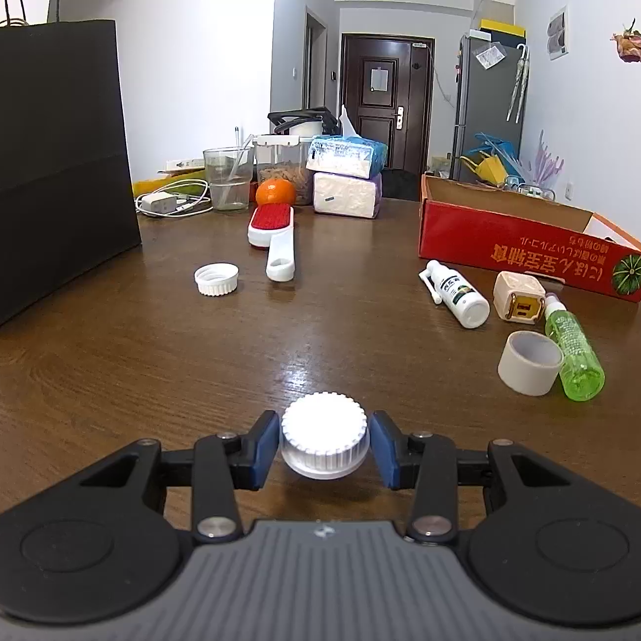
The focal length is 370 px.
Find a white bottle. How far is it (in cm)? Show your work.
Position in the image: (458, 296)
Edges: (444, 306), (467, 280)
Size in the image = sqrt((467 - 444)^2 + (306 - 280)^2) = 35 px
Actual size: about 3.0 cm
Distance from the camera = focal length * actual size / size in the image = 370 * 3.0 / 35 = 31.7 cm
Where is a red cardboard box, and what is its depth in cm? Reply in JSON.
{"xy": [525, 236], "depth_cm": 37.3}
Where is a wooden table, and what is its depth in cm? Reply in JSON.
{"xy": [130, 355], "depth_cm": 24.9}
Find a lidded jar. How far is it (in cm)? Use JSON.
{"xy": [284, 167], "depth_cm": 59.3}
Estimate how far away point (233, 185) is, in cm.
56.0
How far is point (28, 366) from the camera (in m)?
0.23
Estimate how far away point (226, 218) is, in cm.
55.0
